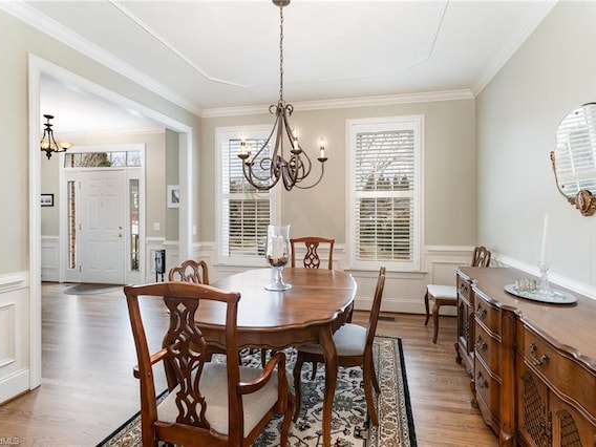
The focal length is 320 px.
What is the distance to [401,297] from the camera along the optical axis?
4.10 m

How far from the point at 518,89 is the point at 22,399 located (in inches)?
176

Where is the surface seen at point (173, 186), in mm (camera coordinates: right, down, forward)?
(-1974, -595, 5191)

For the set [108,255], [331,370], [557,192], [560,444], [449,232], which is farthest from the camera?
[108,255]

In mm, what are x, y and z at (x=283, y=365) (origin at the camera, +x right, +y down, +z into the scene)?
(-62, 650, 1468)

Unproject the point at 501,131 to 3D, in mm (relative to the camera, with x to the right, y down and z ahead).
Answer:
(1959, -885, 3004)

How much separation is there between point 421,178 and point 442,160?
1.11 feet

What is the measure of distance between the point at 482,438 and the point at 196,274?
2.09 m

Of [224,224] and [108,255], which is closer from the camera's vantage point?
[224,224]

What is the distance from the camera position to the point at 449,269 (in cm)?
394

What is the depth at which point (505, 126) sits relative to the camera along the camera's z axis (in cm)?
290

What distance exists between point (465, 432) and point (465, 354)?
66cm

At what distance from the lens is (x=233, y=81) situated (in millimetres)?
3695

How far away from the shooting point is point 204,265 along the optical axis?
8.23 ft

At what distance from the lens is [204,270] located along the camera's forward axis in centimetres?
249

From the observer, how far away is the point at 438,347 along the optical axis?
3.05 meters

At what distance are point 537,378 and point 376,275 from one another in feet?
9.20

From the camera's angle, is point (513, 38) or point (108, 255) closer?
point (513, 38)

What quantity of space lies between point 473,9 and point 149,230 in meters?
5.56

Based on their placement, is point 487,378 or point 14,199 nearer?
point 487,378

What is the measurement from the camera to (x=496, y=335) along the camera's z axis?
5.49 ft

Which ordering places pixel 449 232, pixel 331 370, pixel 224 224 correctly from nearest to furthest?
pixel 331 370 < pixel 449 232 < pixel 224 224

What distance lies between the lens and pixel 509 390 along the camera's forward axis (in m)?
1.62
